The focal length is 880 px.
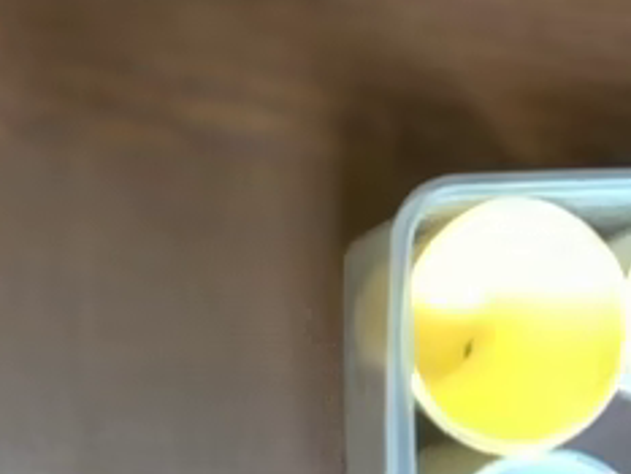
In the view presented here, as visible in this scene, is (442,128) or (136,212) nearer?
(136,212)

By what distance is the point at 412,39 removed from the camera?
0.388 meters

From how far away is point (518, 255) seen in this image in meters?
0.329

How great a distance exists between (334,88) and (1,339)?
6.78 inches

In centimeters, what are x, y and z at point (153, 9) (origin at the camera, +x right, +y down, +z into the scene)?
(-6.8, -9.5, 35.9)

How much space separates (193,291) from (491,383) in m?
0.118

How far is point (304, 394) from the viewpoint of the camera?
36.4cm

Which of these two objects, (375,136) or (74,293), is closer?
(74,293)

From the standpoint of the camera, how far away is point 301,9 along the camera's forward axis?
0.376m

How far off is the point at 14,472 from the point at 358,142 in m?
0.194

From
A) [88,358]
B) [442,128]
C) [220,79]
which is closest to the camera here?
[88,358]

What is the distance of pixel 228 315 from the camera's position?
0.358m

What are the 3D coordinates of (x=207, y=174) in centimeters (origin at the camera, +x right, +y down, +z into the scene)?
(-4.5, -2.6, 36.0)

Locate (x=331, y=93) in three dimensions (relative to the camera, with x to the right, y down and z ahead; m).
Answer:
(0.005, -0.060, 0.377)

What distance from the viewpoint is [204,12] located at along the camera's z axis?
0.365 metres

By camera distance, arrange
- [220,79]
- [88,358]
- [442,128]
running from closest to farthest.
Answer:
[88,358]
[220,79]
[442,128]

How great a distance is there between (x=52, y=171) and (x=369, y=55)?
14.2 centimetres

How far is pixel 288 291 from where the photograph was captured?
36.6 centimetres

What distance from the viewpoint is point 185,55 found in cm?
36.1

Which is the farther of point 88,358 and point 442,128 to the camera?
point 442,128

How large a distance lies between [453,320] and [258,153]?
0.340 feet

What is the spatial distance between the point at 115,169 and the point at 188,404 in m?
0.100

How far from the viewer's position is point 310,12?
377 millimetres
